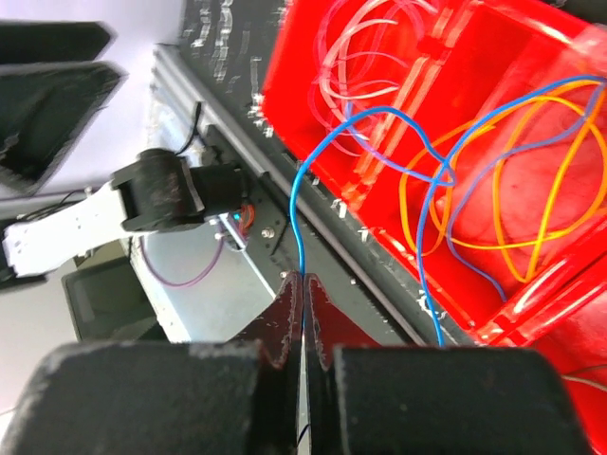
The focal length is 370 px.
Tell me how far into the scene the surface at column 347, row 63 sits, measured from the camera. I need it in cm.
31 centimetres.
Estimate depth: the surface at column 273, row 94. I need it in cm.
30 centimetres.
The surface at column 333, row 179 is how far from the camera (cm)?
31 centimetres.
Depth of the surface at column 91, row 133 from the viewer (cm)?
65 centimetres.
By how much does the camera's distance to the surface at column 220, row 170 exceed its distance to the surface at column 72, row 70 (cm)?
26 centimetres.
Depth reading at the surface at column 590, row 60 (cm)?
14 centimetres.
